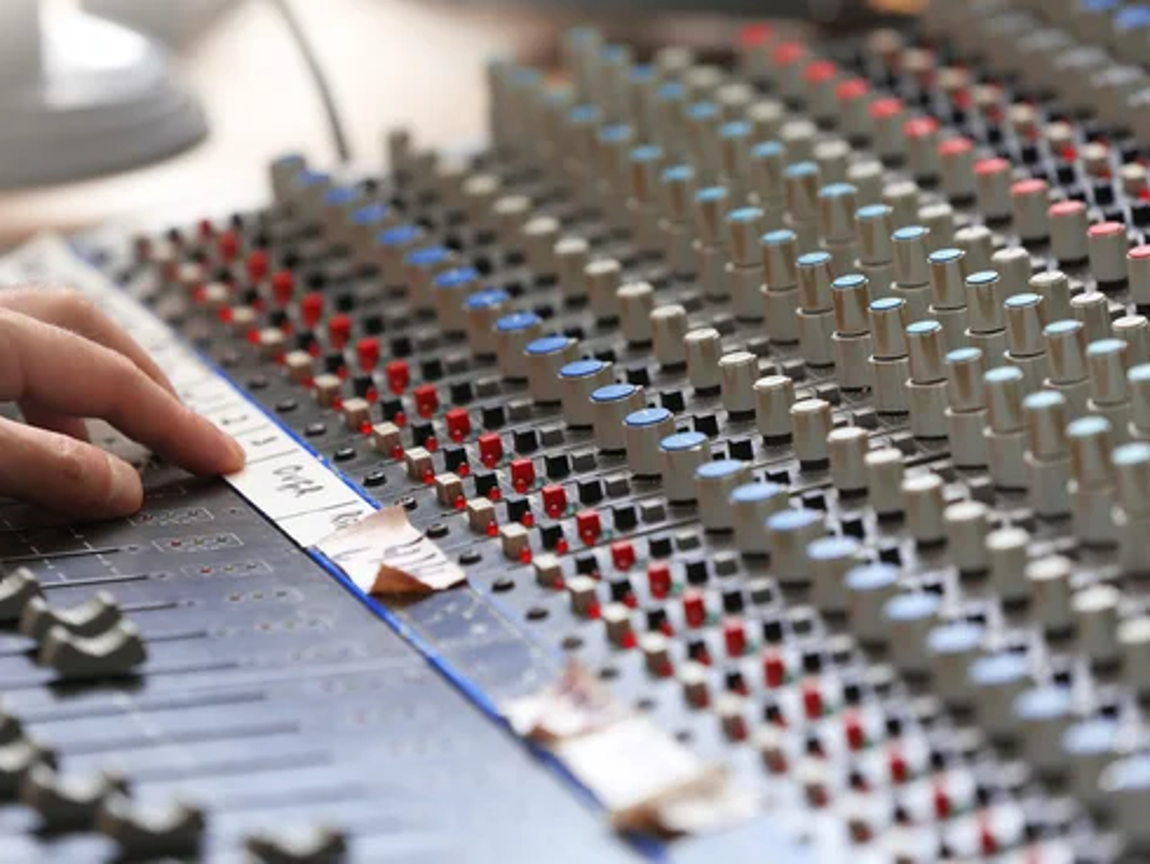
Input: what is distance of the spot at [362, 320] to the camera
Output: About 112.3cm
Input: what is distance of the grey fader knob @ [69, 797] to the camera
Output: About 86.0cm
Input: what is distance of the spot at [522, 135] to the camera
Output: About 122.5cm
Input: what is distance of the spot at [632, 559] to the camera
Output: About 94.1cm
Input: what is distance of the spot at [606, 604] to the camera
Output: About 92.2cm
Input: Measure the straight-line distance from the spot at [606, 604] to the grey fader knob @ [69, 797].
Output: About 14.4cm
